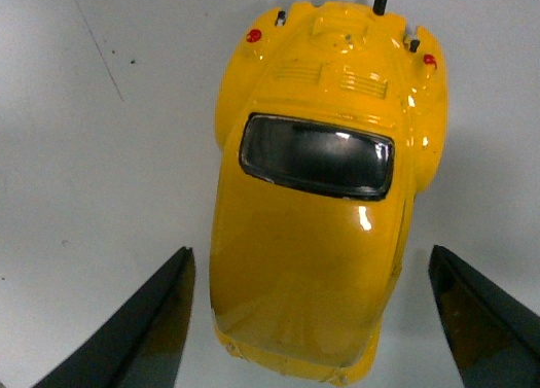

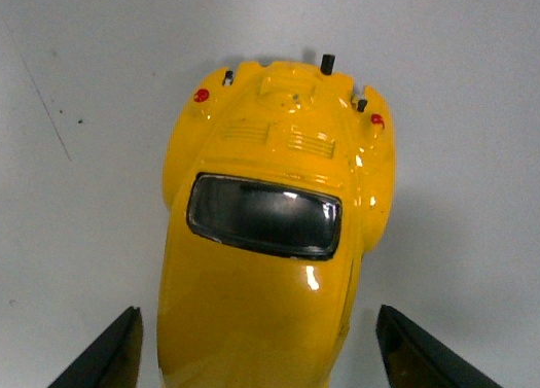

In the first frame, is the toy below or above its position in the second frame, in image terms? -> above
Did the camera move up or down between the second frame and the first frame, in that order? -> down
